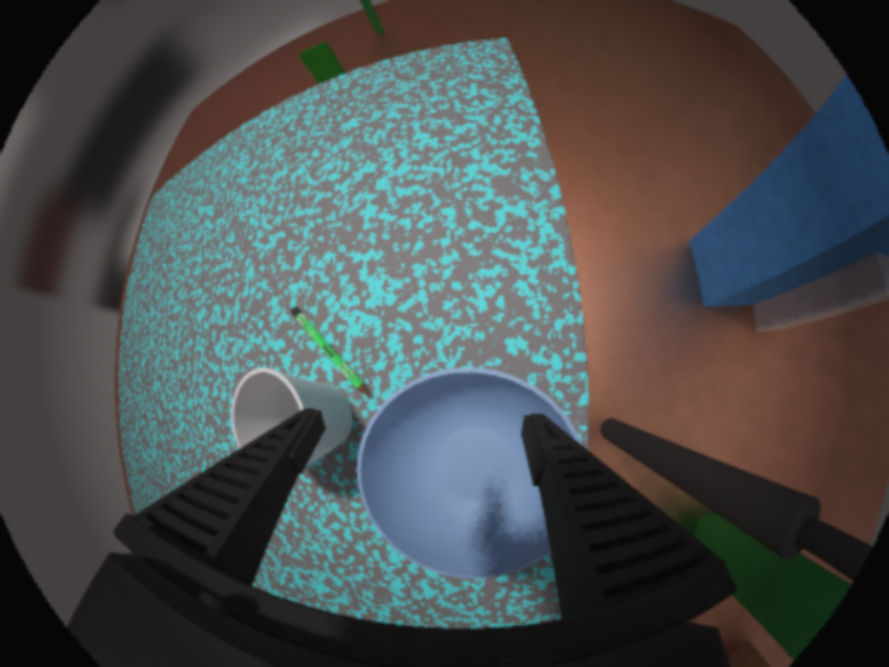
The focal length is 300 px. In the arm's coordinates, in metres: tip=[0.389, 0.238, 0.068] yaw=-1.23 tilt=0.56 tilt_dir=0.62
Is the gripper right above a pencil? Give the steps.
Pencil: at (329, 351)
Where the gripper would land: (480, 391)
Offset right in the image ≈ -0.147 m
Offset up in the image ≈ 0.032 m
Image right, in the arm's axes = (cos(yaw), sin(yaw)) = (cos(-1.23), sin(-1.23)) = (0.334, -0.942)
Image up, in the arm's axes = (-sin(yaw), cos(yaw)) = (0.942, 0.334)
Move = offset right · image right + offset up · image up = -0.147 · (0.334, -0.942) + 0.032 · (0.942, 0.334) = (-0.019, 0.149) m
New position = tip + move = (0.389, 0.238) + (-0.019, 0.149) = (0.370, 0.387) m
Distance to move = √((-0.019)² + 0.149²) = 0.150 m
Lined up (within 0.02 m)? 0.150 ≥ 0.02, so no
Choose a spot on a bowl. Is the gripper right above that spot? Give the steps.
Bowl: at (457, 473)
Where the gripper would land: (480, 391)
Offset right in the image ≈ -0.021 m
Offset up in the image ≈ -0.073 m
Image right, in the arm's axes = (cos(yaw), sin(yaw)) = (cos(-1.23), sin(-1.23)) = (0.334, -0.942)
Image up, in the arm's axes = (-sin(yaw), cos(yaw)) = (0.942, 0.334)
Move = offset right · image right + offset up · image up = -0.021 · (0.334, -0.942) + (-0.073) · (0.942, 0.334) = (-0.076, -0.005) m
New position = tip + move = (0.389, 0.238) + (-0.076, -0.005) = (0.313, 0.233) m
Distance to move = √((-0.076)² + (-0.005)²) = 0.076 m
Lined up (within 0.02 m)? 0.076 ≥ 0.02, so no
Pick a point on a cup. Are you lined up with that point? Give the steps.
Cup: at (276, 403)
Where the gripper would land: (480, 391)
Offset right in the image ≈ -0.188 m
Offset up in the image ≈ -0.020 m
Image right, in the arm's axes = (cos(yaw), sin(yaw)) = (cos(-1.23), sin(-1.23)) = (0.334, -0.942)
Image up, in the arm's axes = (-sin(yaw), cos(yaw)) = (0.942, 0.334)
Move = offset right · image right + offset up · image up = -0.188 · (0.334, -0.942) + (-0.020) · (0.942, 0.334) = (-0.082, 0.170) m
New position = tip + move = (0.389, 0.238) + (-0.082, 0.170) = (0.307, 0.408) m
Distance to move = √((-0.082)² + 0.170²) = 0.189 m
Lined up (within 0.02 m)? 0.189 ≥ 0.02, so no
